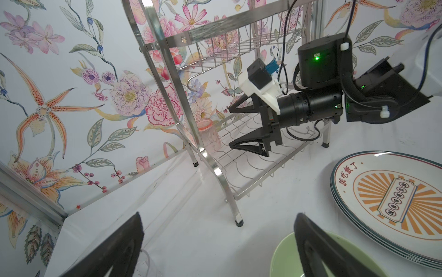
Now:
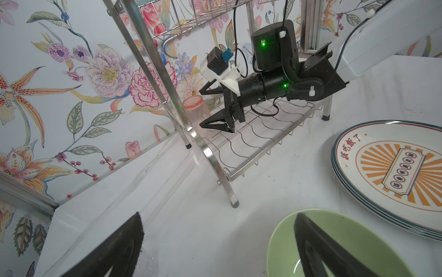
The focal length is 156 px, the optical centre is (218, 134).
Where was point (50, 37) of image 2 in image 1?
[86, 64]
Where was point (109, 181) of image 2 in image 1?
[118, 194]
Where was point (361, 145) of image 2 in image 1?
[357, 172]
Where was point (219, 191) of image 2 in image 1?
[224, 210]
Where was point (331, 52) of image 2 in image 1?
moved
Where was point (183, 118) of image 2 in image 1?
[195, 137]
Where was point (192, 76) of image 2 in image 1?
[202, 99]
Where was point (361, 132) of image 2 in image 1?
[358, 161]
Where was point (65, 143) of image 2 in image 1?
[83, 155]
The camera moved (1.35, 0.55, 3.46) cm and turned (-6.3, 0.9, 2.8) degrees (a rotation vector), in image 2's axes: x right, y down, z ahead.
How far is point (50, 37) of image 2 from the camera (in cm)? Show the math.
In image 1: (86, 64)
Lens distortion: small, but non-square pixels can throw off triangulation
Depth by eye ≈ 35.3 cm
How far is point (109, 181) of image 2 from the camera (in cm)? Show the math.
In image 1: (118, 194)
Lens distortion: small
Corrected for the turn = (118, 194) rotated by (6.3, -0.9, -2.8) degrees = (121, 180)
Disparity in x = 121 − 109 = 12 px
Pixels from centre = 121 − 218 = -97 px
Depth = (focal length × move right − pixels from centre × move ahead) ÷ disparity = (156 × 1.35 − (-97) × 3.46) ÷ 12 = (210.6 − (-335.62)) ÷ 12 = 546.22 ÷ 12 = 45.5 cm
